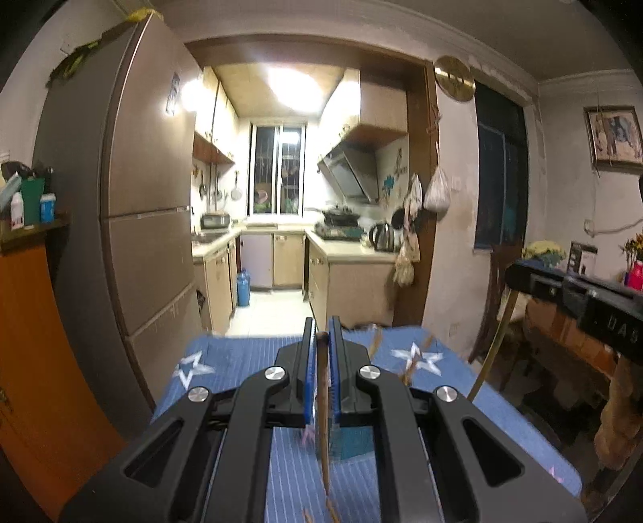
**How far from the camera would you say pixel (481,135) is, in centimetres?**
131.6 centimetres.

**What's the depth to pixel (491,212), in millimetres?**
1480 millimetres.

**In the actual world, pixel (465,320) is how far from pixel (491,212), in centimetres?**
82.5 centimetres.

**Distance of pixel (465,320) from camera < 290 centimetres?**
Yes.

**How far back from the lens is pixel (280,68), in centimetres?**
161.7 centimetres.

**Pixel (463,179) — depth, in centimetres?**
130.3 centimetres.

